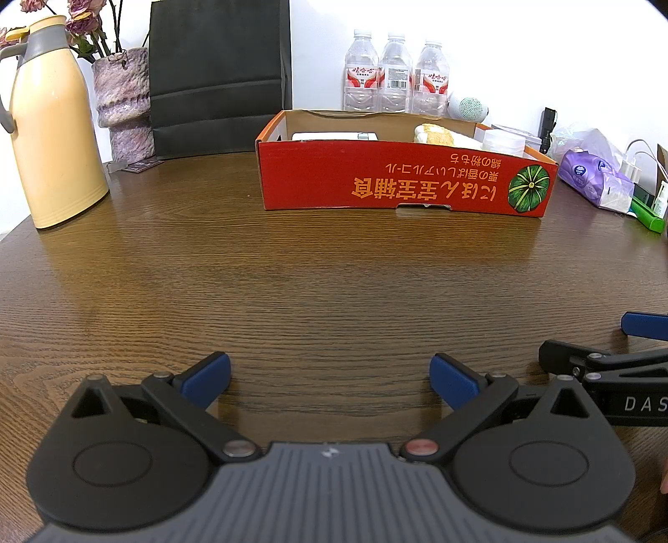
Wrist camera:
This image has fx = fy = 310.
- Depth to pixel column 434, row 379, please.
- 135 mm
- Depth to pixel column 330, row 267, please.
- 226 mm
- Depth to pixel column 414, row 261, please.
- 233 mm
